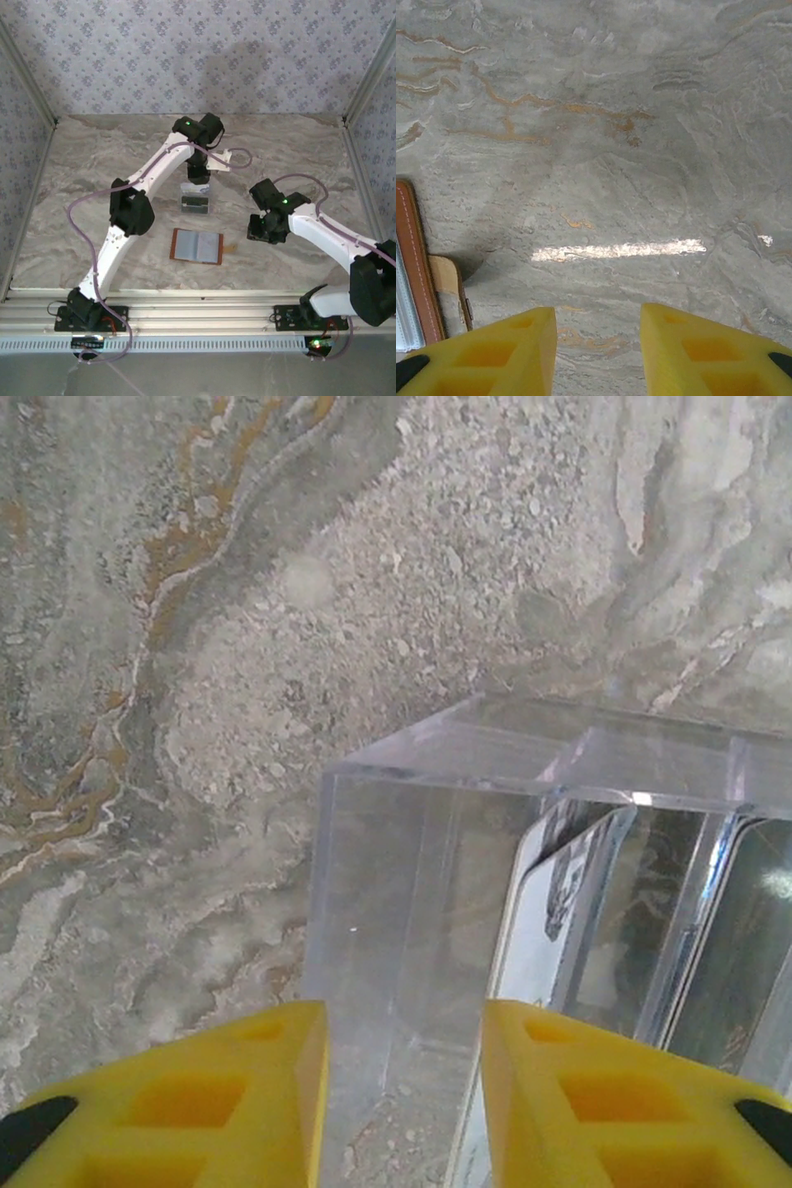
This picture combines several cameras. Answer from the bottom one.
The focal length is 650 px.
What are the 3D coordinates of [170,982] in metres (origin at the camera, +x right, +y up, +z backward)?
(-0.069, -0.059, -0.198)

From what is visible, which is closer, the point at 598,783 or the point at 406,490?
the point at 598,783

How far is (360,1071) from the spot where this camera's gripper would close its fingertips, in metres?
0.120

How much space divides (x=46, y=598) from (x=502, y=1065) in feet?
0.507

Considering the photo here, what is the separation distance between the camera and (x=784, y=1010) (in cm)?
17.3

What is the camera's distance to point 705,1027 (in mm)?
179

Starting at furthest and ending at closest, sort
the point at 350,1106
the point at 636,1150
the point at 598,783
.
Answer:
the point at 350,1106 → the point at 598,783 → the point at 636,1150

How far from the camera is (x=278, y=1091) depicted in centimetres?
6.6

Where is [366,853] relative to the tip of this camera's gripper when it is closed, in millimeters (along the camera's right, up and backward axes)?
(-9, 19, -82)

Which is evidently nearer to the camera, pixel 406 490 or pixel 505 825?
pixel 406 490

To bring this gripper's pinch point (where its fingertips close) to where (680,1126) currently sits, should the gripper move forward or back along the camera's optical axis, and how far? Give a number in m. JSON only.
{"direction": "back", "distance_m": 0.034}

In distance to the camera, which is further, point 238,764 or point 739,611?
point 238,764

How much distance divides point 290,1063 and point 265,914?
0.385 ft

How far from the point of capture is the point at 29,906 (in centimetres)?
19.5

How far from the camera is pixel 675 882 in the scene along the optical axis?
0.542 feet

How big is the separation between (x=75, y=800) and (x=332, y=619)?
0.090 m

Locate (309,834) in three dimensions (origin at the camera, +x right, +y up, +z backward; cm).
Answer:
(-2.3, -1.1, -17.5)

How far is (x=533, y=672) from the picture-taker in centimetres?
15.3

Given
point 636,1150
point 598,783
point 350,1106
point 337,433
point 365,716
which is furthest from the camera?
point 350,1106

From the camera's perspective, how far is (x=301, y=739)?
16.6cm

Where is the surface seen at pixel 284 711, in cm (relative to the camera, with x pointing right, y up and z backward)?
(-2.8, 2.0, -16.4)

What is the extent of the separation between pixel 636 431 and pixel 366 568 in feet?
0.207

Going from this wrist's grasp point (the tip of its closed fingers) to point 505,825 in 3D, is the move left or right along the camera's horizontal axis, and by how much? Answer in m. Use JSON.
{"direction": "right", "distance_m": 0.027}

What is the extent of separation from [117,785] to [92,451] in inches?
3.26

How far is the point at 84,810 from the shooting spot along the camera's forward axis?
7.13 inches

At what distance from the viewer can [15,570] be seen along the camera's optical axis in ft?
0.524
